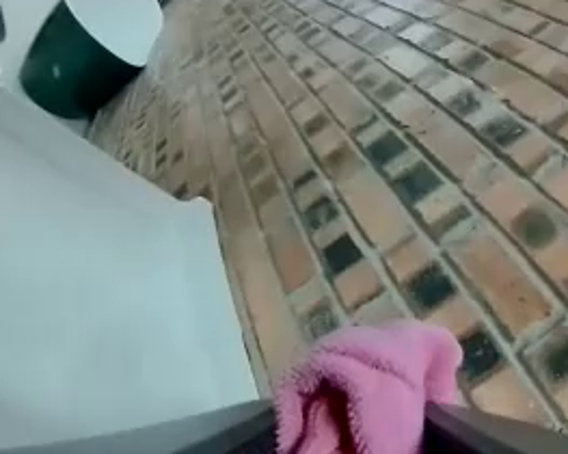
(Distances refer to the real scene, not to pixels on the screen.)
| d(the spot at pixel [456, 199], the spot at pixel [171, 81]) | 47.1 inches |
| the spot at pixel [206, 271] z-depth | 19.2 inches |
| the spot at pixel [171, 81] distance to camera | 47.3 inches |
